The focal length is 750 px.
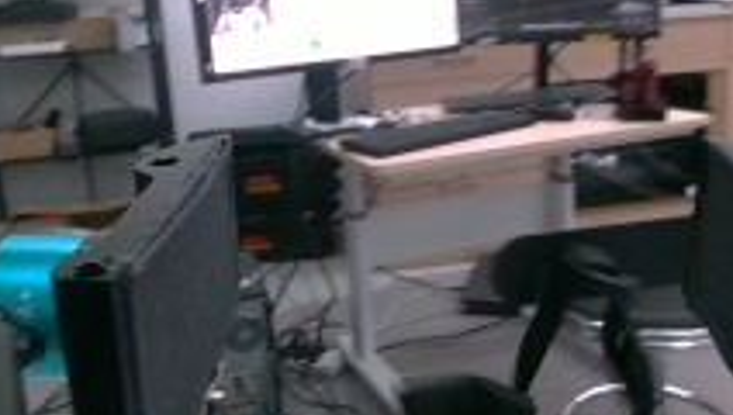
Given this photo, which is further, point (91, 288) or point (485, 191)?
point (485, 191)

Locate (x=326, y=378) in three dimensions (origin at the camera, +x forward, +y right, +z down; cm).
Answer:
(184.9, -9.4, 41.0)

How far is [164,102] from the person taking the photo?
2.683m

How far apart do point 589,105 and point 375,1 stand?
1.806 feet

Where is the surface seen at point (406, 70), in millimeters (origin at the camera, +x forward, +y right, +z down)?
(2422, 131, -446)

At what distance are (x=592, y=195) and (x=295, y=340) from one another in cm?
124.0

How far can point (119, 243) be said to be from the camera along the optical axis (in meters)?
0.083

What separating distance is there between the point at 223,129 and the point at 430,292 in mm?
1119

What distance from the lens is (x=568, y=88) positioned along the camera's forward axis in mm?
1860

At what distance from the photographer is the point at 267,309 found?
64.53 inches

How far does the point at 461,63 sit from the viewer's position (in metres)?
2.445

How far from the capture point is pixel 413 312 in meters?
2.209

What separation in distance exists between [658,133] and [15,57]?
86.28 inches

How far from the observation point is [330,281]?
2.499 m

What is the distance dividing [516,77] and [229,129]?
45.19 inches

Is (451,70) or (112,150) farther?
(112,150)

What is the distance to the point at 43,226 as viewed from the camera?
8.165 ft

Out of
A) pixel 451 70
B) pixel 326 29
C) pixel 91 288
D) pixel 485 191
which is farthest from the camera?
pixel 451 70

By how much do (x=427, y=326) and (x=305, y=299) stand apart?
0.432 meters

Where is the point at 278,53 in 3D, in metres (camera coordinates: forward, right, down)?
(1.566, -0.184, -0.324)

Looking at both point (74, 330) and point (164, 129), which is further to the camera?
point (164, 129)

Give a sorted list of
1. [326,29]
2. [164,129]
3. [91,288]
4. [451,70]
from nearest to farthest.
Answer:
[91,288]
[326,29]
[451,70]
[164,129]

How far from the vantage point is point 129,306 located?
79mm
